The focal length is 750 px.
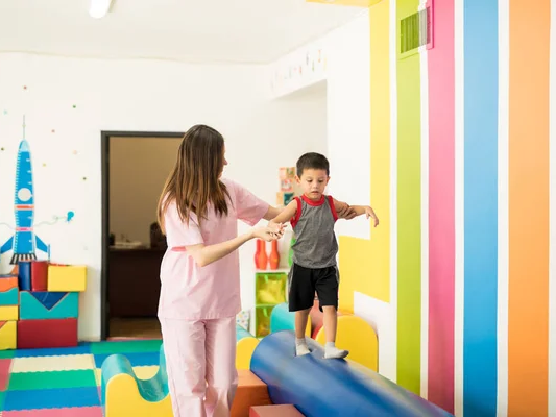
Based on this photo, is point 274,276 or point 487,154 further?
point 274,276

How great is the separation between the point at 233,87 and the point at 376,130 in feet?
9.76

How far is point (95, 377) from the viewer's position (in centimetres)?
588

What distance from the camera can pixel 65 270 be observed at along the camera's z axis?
23.3 ft

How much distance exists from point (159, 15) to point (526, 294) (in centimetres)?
364

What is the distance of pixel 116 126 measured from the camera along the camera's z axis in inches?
293

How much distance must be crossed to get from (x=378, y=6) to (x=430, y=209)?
1591 mm

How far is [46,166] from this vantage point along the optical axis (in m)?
7.34

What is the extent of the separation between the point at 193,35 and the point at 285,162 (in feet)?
5.92

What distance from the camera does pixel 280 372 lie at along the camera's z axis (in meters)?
3.89

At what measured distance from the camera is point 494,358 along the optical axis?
11.9ft

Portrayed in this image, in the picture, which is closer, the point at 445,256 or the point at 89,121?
the point at 445,256

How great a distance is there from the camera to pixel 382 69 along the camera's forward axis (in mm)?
4955

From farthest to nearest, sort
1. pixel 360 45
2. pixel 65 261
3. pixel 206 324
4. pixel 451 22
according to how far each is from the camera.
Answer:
pixel 65 261 → pixel 360 45 → pixel 451 22 → pixel 206 324

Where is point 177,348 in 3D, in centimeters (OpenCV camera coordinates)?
(-42, 59, 315)

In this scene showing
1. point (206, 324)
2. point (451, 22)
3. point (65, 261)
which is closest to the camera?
point (206, 324)

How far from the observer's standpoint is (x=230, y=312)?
3192 mm

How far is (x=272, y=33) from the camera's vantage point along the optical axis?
635 cm

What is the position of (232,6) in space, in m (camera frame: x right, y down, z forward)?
(-0.33, -1.46, 5.44)

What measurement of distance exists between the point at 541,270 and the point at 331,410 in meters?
1.10

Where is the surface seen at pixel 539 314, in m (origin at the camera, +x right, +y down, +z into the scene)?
(1.14, 0.46, 3.29)

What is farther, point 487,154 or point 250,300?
point 250,300

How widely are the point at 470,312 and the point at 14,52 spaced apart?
5306mm
